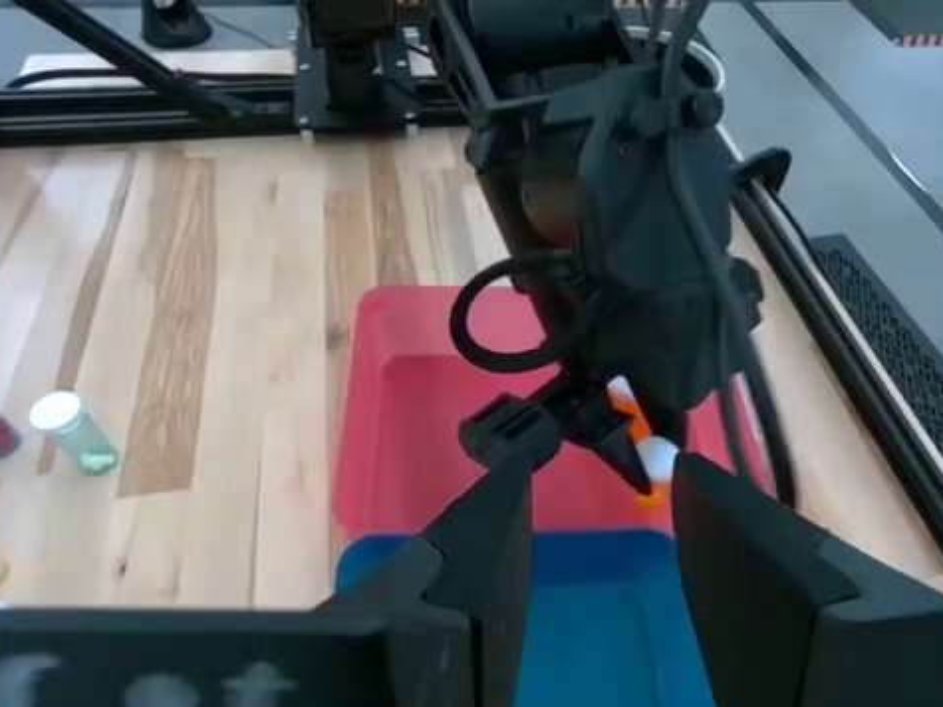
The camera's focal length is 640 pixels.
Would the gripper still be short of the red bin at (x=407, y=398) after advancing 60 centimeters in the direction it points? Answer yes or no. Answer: No.
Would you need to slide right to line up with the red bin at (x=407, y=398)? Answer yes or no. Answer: No.
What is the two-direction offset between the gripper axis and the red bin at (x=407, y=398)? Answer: Left by 10.8 centimeters / down by 14.1 centimeters.
